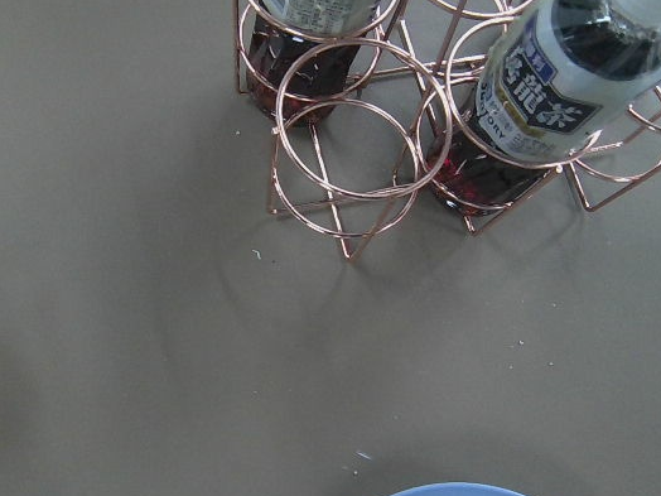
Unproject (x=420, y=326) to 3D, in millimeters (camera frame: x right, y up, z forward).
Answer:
(58, -51, 378)

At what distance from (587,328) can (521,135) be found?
0.564 feet

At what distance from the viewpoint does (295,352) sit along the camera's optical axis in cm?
36.2

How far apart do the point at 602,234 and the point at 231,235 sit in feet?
0.844

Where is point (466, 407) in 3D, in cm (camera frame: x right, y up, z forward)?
(8.5, -10.0, 36.7)

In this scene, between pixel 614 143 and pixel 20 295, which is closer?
pixel 20 295

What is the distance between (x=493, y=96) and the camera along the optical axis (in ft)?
0.938

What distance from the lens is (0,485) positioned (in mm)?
317

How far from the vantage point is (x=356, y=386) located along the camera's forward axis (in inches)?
14.21

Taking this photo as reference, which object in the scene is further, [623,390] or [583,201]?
[583,201]

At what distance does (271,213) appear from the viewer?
1.262ft

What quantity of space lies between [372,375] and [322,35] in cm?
19.9

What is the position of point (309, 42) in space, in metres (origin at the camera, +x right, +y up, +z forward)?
(-0.011, 0.108, 0.314)

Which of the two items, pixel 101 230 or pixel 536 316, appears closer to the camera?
pixel 101 230

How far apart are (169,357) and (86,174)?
130 mm

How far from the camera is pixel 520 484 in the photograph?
35.8 centimetres

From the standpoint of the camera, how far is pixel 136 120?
39.1 centimetres

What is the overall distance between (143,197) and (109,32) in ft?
0.405

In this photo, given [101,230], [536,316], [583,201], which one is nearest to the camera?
[101,230]

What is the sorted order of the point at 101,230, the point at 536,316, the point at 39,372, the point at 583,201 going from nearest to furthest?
1. the point at 39,372
2. the point at 101,230
3. the point at 536,316
4. the point at 583,201

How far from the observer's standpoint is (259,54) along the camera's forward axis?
1.160 ft

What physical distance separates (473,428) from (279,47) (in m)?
0.255

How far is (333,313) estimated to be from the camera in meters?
0.372
